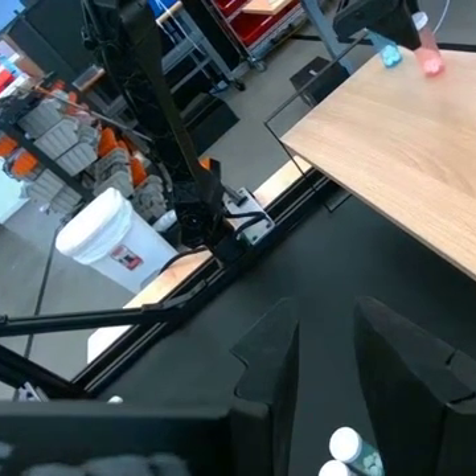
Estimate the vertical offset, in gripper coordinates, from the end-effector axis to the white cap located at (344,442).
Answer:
In the gripper frame, the vertical correction needed to align with the white cap located at (344,442) is 21.7 centimetres down.
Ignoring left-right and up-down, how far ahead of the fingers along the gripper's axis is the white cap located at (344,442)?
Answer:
16.7 centimetres from the fingertips.
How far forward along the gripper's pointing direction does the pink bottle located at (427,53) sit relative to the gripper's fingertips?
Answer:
39.2 centimetres in the pointing direction.
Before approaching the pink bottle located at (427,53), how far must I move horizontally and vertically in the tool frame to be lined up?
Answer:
You'd move 14.0 centimetres to the right and 8.3 centimetres up.
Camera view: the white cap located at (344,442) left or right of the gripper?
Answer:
It's right for the white cap located at (344,442).
